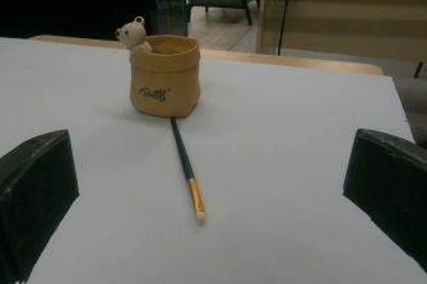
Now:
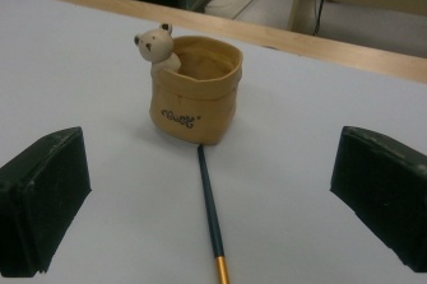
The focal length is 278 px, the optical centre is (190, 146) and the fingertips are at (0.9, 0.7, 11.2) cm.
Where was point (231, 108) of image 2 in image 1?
[195, 84]
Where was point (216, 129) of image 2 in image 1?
[184, 101]
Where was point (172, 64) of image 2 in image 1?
[146, 48]
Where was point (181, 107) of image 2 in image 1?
[155, 82]
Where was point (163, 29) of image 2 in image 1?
[138, 22]
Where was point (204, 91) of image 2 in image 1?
[171, 63]
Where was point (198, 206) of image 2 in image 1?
[173, 161]
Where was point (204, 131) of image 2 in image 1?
[174, 104]
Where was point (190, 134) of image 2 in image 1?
[163, 108]
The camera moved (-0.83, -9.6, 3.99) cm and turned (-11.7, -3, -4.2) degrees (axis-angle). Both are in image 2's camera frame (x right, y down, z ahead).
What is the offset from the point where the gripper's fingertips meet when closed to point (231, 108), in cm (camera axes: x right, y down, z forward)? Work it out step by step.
Same point in image 1: (195, 84)
Lens distortion: small
Corrected for the turn = (195, 84) rotated by (11.7, 3, 4.2) degrees = (218, 22)
Parallax in y = 22 - 108 = -86 px
Pixels from centre = 22 - 146 = -124 px
Depth = (focal length * move down - pixels from centre * move ahead) / parallax = (278 * (-9.6) - (-124) * 3.99) / (-86) = (-2668.8 - (-494.76)) / (-86) = -2174.04 / (-86) = 25.3 cm
Right of the camera = (x - centre x) * depth / focal length = (231 - 190) * 25.3 / 278 = 3.7 cm
Down from the camera = (y - centre y) * depth / focal length = (108 - 146) * 25.3 / 278 = -3.5 cm
From the fingertips = (right, down, depth) - fingertips = (3.7, -3.5, 25.3) - (0.9, 0.7, 11.2) = (2.8, -4.2, 14.1) cm
Between the fingers? no
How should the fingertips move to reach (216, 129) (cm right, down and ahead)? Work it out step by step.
Same point in image 1: (184, 101)
Lens distortion: small
Corrected for the turn = (184, 101) rotated by (11.7, 3, 4.2) degrees = (204, 40)
Parallax in y = 40 - 129 = -89 px
Pixels from centre = 40 - 146 = -106 px
Depth = (focal length * move down - pixels from centre * move ahead) / parallax = (278 * (-9.6) - (-106) * 3.99) / (-89) = (-2668.8 - (-422.94)) / (-89) = -2245.86 / (-89) = 25.2 cm
Right of the camera = (x - centre x) * depth / focal length = (216 - 190) * 25.2 / 278 = 2.4 cm
Down from the camera = (y - centre y) * depth / focal length = (129 - 146) * 25.2 / 278 = -1.5 cm
From the fingertips = (right, down, depth) - fingertips = (2.4, -1.5, 25.2) - (0.9, 0.7, 11.2) = (1.5, -2.2, 14.0) cm
Between the fingers? no
